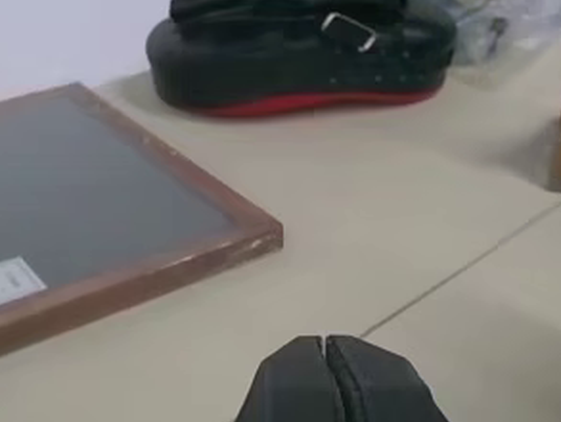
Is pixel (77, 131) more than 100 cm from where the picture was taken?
nope
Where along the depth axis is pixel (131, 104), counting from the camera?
60.9 cm
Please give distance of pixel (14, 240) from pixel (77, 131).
15.0 cm
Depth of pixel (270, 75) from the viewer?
55.8 cm
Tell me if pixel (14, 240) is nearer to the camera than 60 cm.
yep
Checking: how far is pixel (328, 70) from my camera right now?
55.6 cm
